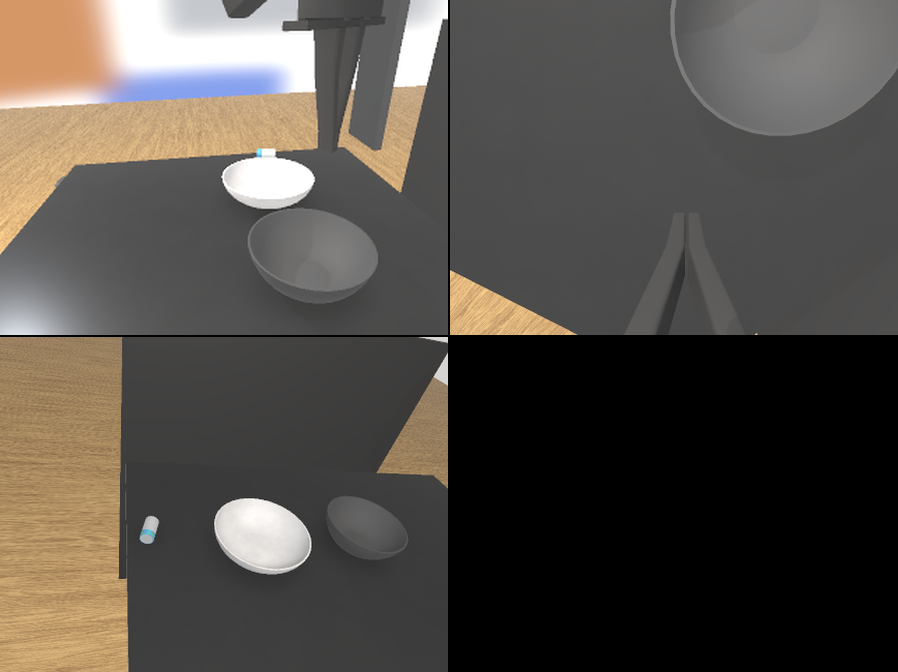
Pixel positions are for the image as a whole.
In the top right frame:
I need to know which of the bowl located at (790,48) and the spot at pixel (894,334) is farther from the camera. Answer in a sentence.
Depth comparison of the bowl located at (790,48) and the spot at pixel (894,334): the farther is the spot at pixel (894,334).

Please report the distance between the lens and the spot at pixel (826,255). Answer in a sentence.
The spot at pixel (826,255) appears at a camera distance of 45.8cm.

How far from the camera would you say the spot at pixel (661,211) is? Answer in a sentence.
The spot at pixel (661,211) has a depth from the camera of 43.4cm.

Which is closer to the camera if you compare the spot at pixel (840,168) and the spot at pixel (542,321)? Answer in a sentence.
In the depth comparison of the spot at pixel (840,168) and the spot at pixel (542,321), the closer one is the spot at pixel (840,168).

I need to know: is the spot at pixel (850,73) nearer the camera than the spot at pixel (880,107) is? Reply YES or NO.
YES

Straight-line distance, the spot at pixel (826,255) to the bowl located at (790,48)? Answer in a sentence.
The distance separating the spot at pixel (826,255) and the bowl located at (790,48) is roughly 25.2cm.

The spot at pixel (880,107) from the spot at pixel (840,168), distance? Reply in plain English.
Straight-line distance, the spot at pixel (880,107) to the spot at pixel (840,168): 7.1cm.

Report the point-to-point distance between the spot at pixel (850,73) and the spot at pixel (661,211). Answer in a sentence.
A straight line from the spot at pixel (850,73) to the spot at pixel (661,211) would be 23.3cm long.

